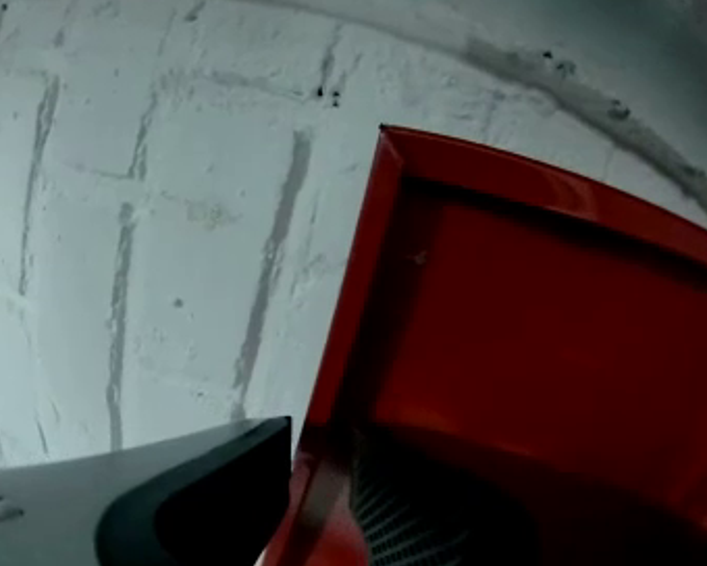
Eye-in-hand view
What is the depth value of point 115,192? 10.4 cm
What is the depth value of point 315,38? 9.5 cm
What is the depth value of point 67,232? 10.7 cm
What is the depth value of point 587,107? 10.1 cm
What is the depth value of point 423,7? 8.8 cm
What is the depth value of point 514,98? 10.4 cm
